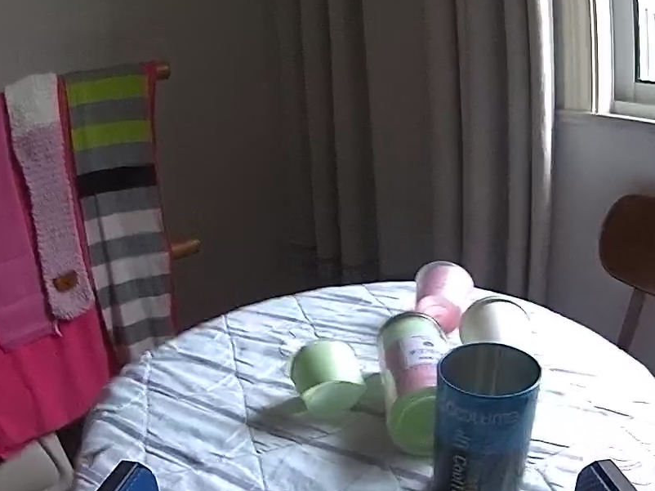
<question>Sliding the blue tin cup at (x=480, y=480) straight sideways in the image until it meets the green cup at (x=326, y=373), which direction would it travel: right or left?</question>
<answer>Left</answer>
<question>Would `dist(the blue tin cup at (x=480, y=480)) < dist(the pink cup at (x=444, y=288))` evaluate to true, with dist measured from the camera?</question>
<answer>Yes</answer>
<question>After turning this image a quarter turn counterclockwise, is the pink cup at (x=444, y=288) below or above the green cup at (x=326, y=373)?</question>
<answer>Above</answer>
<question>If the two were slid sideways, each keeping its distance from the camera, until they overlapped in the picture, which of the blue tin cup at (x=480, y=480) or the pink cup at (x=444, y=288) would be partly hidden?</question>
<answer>The pink cup</answer>
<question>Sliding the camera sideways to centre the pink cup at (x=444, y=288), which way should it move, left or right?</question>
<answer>Right</answer>
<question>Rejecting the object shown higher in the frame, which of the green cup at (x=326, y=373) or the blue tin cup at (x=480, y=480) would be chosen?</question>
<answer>The blue tin cup</answer>
